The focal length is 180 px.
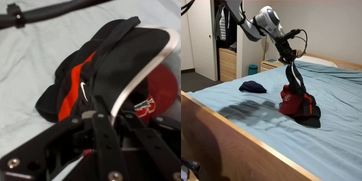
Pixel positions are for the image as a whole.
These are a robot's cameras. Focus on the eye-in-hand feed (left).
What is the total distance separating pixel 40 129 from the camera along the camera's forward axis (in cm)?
52.2

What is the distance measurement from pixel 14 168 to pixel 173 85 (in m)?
0.35

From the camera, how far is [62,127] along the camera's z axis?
112 millimetres

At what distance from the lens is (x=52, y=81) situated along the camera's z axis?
20.87 inches

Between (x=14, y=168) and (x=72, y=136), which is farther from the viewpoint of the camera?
(x=72, y=136)

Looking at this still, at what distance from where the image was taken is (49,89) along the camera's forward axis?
500 millimetres

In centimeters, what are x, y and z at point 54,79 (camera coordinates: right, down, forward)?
(-10.5, -3.3, 52.8)

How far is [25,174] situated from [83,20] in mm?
498

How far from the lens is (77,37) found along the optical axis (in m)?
0.52

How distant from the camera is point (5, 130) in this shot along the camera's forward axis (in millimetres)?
565

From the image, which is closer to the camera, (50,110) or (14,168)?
(14,168)

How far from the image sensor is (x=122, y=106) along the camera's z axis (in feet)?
0.48

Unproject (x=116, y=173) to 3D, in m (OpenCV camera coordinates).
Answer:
(0.010, 0.032, 0.072)

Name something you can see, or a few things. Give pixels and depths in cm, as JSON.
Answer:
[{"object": "white-edged emblem", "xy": [150, 108], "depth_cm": 33.7}, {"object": "red cap", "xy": [163, 87], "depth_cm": 35.6}]

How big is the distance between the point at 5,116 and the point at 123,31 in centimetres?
52.0

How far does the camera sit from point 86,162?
3.50 inches

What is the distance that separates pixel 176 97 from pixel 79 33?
30.0cm

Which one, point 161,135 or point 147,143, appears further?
point 161,135
